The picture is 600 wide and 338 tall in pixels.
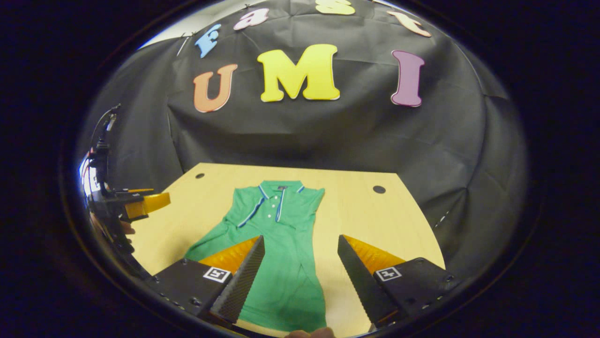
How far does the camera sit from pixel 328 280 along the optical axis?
0.244 m

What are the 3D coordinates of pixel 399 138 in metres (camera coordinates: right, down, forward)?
(0.435, -0.175, 0.541)

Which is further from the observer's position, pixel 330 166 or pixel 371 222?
pixel 330 166

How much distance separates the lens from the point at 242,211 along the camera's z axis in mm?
429

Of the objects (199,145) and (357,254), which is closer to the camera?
(357,254)

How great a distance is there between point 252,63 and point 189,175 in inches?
28.62

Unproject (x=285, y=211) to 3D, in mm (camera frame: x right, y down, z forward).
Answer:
(-47, 130, 440)

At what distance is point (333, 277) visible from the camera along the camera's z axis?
25.0cm

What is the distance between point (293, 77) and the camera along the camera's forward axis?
50.3 centimetres

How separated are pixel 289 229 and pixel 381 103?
61.5 centimetres

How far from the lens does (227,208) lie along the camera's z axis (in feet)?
1.499

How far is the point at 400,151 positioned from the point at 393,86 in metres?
0.332

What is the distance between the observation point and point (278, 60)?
46.4 centimetres

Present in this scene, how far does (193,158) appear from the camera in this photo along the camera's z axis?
865mm

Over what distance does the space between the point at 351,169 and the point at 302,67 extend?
568 millimetres

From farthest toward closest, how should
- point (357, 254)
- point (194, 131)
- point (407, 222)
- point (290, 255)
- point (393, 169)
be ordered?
point (194, 131) → point (393, 169) → point (407, 222) → point (290, 255) → point (357, 254)

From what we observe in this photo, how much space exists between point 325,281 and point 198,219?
430 mm

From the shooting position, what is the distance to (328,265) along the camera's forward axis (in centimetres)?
28.0

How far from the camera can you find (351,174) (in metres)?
0.643

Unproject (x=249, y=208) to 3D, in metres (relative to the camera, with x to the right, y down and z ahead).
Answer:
(-0.164, 0.126, 0.445)

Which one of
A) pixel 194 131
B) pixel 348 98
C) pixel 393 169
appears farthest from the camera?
pixel 194 131

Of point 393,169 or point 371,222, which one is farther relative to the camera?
point 393,169

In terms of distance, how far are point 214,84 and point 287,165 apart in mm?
645
